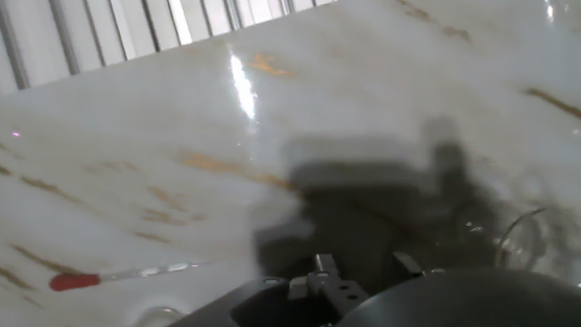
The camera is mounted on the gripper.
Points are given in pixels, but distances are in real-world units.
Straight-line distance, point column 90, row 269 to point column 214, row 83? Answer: It comes to 0.190 m.
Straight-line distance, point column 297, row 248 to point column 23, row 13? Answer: It comes to 0.299 m.
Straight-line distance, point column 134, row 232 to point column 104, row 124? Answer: It comes to 0.094 m.
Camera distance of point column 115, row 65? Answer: It's 0.390 m away.
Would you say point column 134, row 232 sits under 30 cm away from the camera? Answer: Nope.
